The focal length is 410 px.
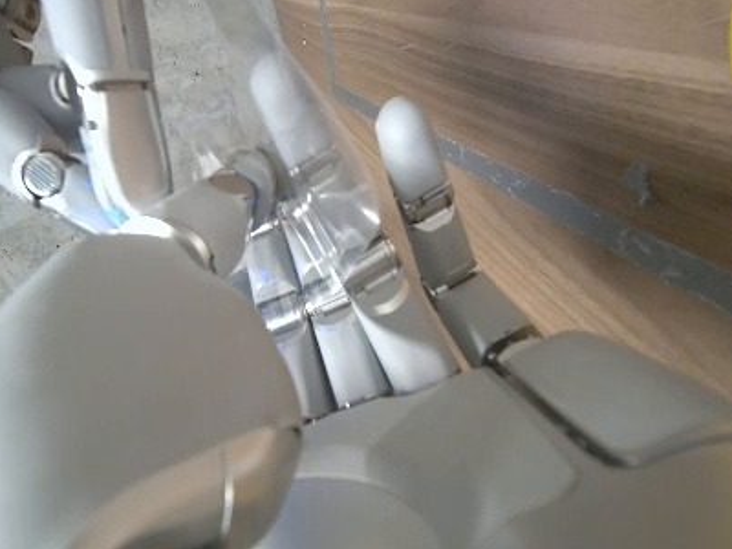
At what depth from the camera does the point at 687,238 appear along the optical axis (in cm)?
21.3

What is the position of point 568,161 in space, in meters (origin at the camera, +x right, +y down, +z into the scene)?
(0.114, -0.058, 0.259)

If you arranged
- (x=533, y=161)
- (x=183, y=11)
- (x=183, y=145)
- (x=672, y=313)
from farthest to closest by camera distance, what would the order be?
1. (x=183, y=145)
2. (x=183, y=11)
3. (x=533, y=161)
4. (x=672, y=313)

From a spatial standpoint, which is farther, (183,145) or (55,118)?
(183,145)

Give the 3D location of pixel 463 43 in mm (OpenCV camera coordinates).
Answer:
(65, -147, 307)

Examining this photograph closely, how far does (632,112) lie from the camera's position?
0.712ft

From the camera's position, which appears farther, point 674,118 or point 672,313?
point 672,313

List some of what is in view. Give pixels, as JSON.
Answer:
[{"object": "clear plastic screen protector", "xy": [319, 240]}]

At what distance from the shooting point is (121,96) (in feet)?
0.289

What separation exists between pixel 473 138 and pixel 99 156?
0.286 meters

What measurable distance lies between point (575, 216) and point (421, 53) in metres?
0.179

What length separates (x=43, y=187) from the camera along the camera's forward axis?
9.7 centimetres

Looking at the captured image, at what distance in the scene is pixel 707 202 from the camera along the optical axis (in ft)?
0.658

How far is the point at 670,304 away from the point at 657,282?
12mm

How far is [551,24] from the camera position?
0.241 meters

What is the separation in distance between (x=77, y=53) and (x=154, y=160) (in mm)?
24

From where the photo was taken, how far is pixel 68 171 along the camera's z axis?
0.097 m

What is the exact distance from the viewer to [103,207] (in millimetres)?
98
